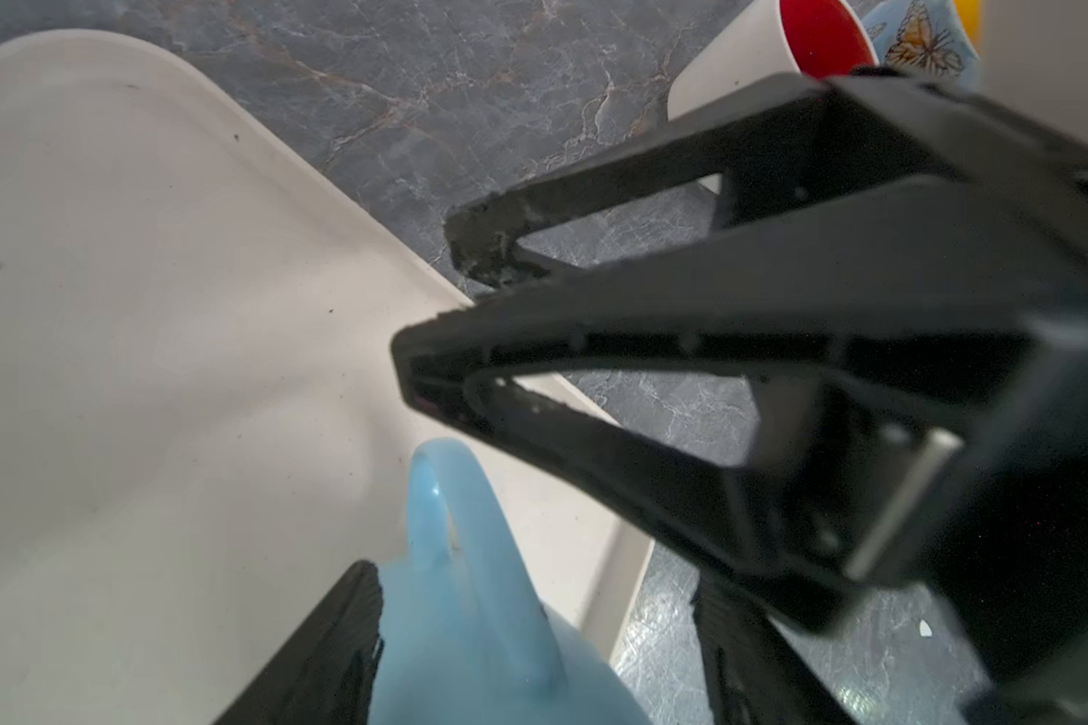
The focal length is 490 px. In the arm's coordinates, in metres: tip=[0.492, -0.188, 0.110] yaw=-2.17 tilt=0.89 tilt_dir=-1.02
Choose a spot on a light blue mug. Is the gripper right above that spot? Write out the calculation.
Light blue mug: at (926, 25)
Going straight down, the gripper lands at: (422, 538)
Gap right in the image ≈ 0.210 m
Gap up in the image ≈ 0.217 m
Image right, in the arm's axes = (cos(yaw), sin(yaw)) = (cos(-2.17), sin(-2.17)) = (-0.564, -0.826)
Image up, in the arm's axes = (-sin(yaw), cos(yaw)) = (0.826, -0.564)
Move = gap right · image right + gap up · image up = 0.210 · (-0.564, -0.826) + 0.217 · (0.826, -0.564) = (0.061, -0.296) m
Target = tip + move = (0.492, -0.188) + (0.061, -0.296) = (0.553, -0.484) m
Length of the move = √(0.061² + (-0.296)²) = 0.302 m
Lined up (within 0.02 m)? 0.302 ≥ 0.02, so no
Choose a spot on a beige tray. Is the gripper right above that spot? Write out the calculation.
Beige tray: at (130, 432)
Going straight down, the gripper lands at: (422, 538)
Gap right in the image ≈ -0.089 m
Gap up in the image ≈ 0.033 m
Image right, in the arm's axes = (cos(yaw), sin(yaw)) = (cos(-2.17), sin(-2.17)) = (-0.564, -0.826)
Image up, in the arm's axes = (-sin(yaw), cos(yaw)) = (0.826, -0.564)
Move = gap right · image right + gap up · image up = -0.089 · (-0.564, -0.826) + 0.033 · (0.826, -0.564) = (0.077, 0.055) m
Target = tip + move = (0.492, -0.188) + (0.077, 0.055) = (0.569, -0.133) m
Length of the move = √(0.077² + 0.055²) = 0.095 m
Lined up (within 0.02 m)? 0.095 ≥ 0.02, so no
